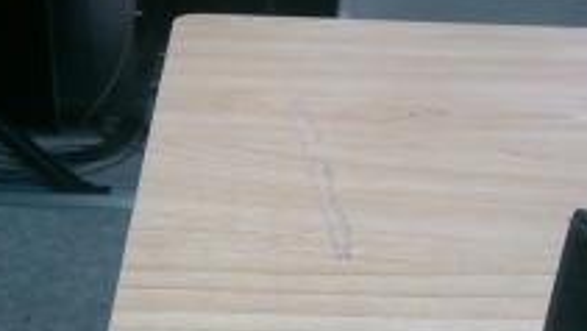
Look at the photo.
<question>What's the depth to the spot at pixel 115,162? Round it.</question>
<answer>1.4 m</answer>
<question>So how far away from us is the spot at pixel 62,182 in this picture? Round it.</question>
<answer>1.3 m</answer>
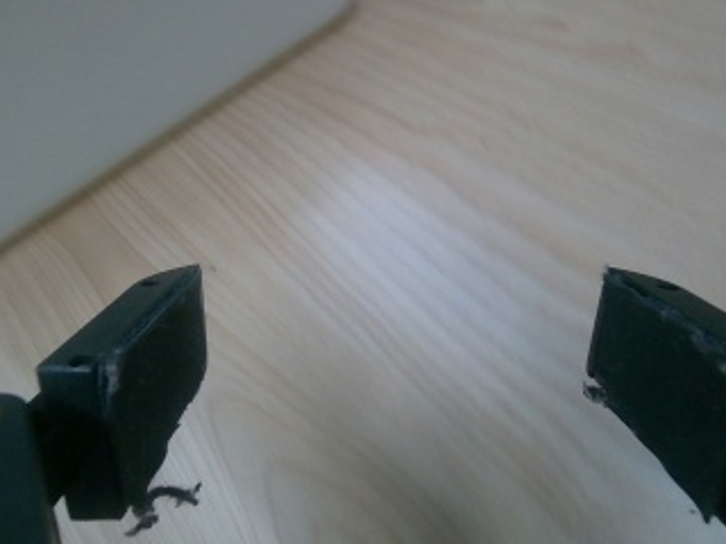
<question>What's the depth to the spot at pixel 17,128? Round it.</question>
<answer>0.2 m</answer>
